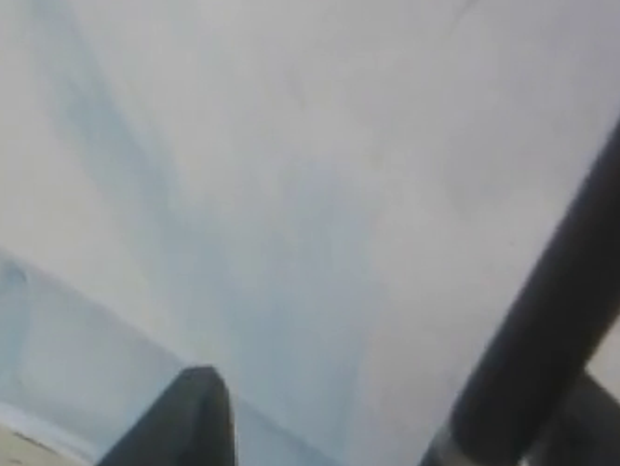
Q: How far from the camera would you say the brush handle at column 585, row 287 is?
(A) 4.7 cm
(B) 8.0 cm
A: (B)
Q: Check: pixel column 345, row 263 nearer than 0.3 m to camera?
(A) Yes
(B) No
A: (A)
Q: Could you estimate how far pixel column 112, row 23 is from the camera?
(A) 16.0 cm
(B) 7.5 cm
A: (A)
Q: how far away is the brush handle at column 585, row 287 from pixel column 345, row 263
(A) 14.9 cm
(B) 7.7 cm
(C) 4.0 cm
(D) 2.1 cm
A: (B)
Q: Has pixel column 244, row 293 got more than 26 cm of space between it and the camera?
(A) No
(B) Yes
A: (A)
